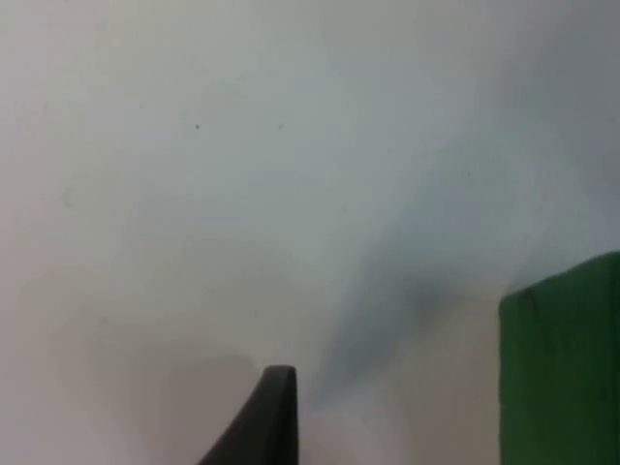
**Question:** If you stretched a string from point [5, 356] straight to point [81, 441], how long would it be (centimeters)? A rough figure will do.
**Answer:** Around 3 cm

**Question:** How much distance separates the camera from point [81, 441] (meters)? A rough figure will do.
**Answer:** Around 0.13 m

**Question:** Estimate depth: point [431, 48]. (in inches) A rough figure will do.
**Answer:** Around 6 in

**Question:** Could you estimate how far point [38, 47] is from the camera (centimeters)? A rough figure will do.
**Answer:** Around 16 cm

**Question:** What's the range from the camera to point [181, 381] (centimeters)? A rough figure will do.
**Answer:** Around 13 cm

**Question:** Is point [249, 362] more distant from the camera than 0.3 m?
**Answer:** No

